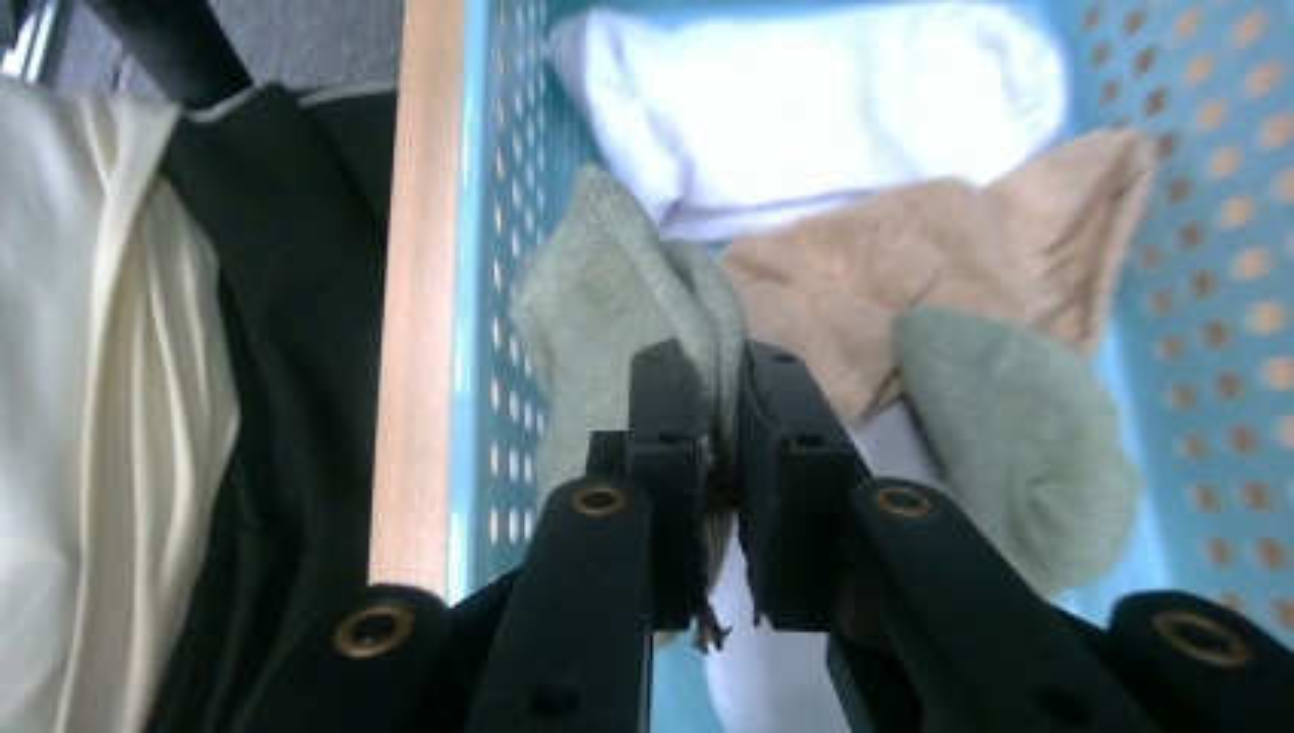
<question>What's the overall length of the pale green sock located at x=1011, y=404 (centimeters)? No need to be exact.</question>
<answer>Roughly 8cm at its longest.</answer>
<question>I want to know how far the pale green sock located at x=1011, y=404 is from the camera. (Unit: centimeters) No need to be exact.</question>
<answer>It's about 19cm away.</answer>
